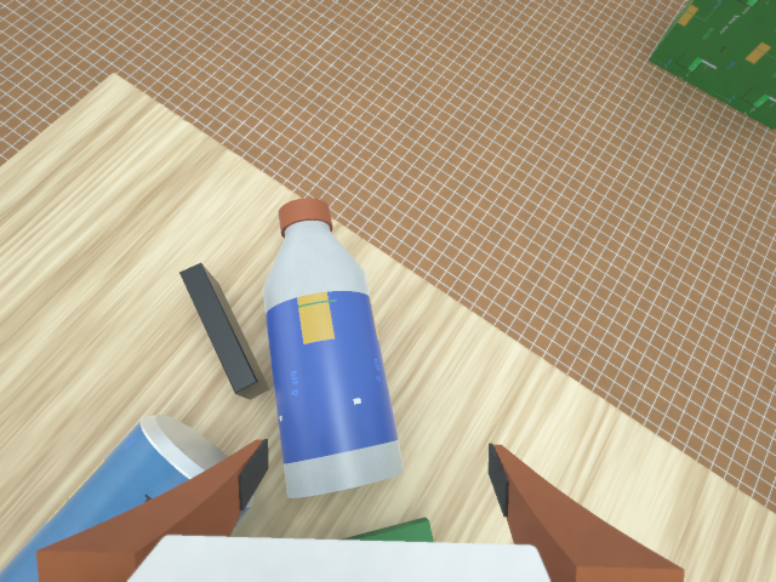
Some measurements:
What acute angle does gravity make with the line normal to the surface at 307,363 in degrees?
18°
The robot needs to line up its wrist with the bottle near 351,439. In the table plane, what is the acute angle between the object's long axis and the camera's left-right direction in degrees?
79°
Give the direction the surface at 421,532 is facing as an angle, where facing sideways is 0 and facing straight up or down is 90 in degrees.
90°
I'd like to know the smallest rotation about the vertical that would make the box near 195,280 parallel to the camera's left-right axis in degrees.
60°
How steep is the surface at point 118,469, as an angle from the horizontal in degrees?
32°
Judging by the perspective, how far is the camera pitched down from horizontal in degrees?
71°
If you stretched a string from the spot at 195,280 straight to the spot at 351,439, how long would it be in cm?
11.9 cm
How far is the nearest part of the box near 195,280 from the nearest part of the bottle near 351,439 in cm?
0.7 cm
